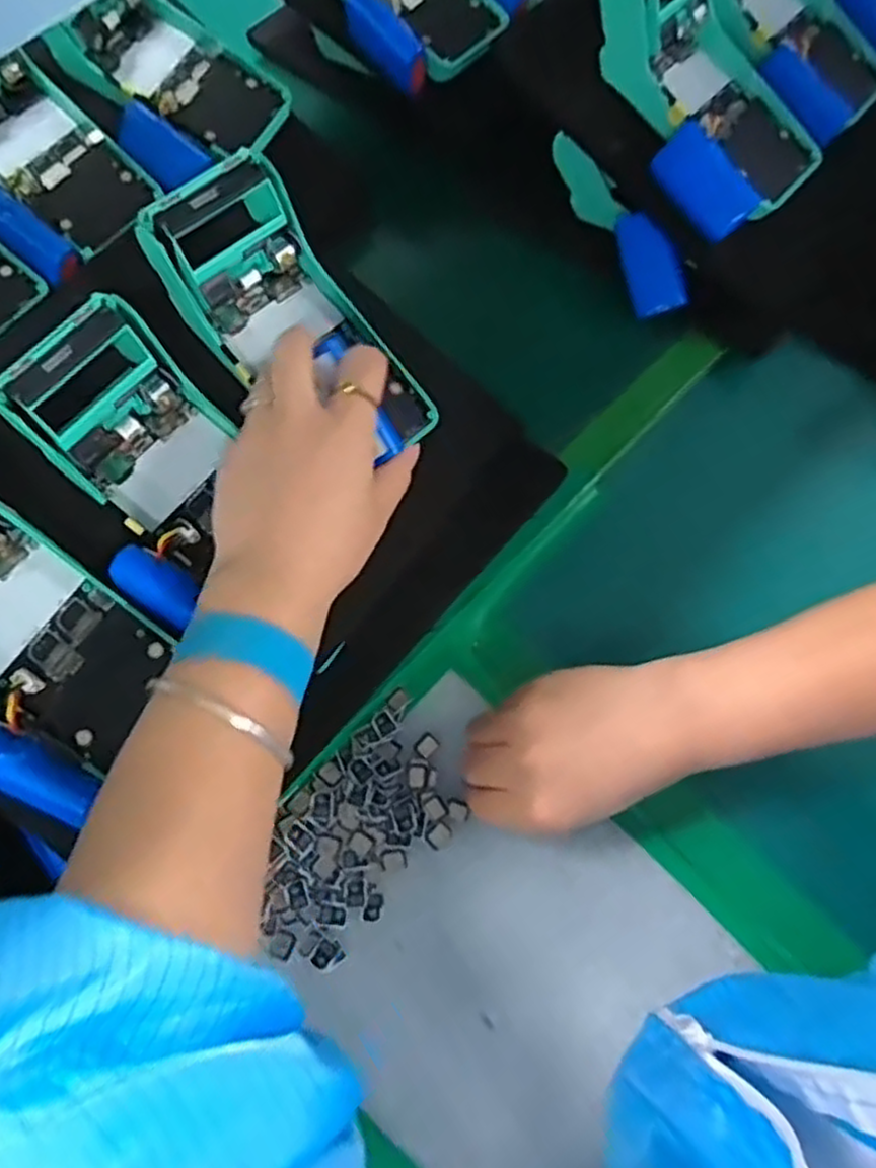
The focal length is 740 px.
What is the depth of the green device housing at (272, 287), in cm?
39.4
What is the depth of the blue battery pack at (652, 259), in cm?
49.9
